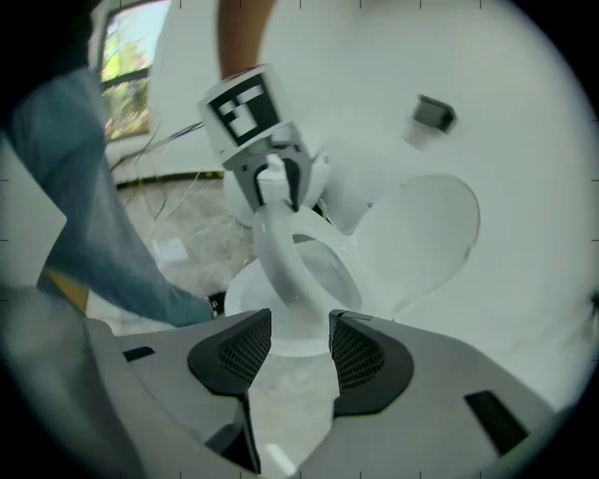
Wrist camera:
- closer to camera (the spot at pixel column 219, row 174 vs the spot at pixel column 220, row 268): spot at pixel column 220, row 268
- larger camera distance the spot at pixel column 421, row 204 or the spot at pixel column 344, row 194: spot at pixel column 344, row 194
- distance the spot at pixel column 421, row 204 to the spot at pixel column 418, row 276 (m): 0.225
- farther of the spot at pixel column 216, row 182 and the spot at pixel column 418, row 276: spot at pixel column 216, row 182
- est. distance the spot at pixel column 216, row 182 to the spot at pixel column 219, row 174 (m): 0.105
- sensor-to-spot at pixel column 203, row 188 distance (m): 1.110
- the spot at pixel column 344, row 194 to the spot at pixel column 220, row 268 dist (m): 0.993
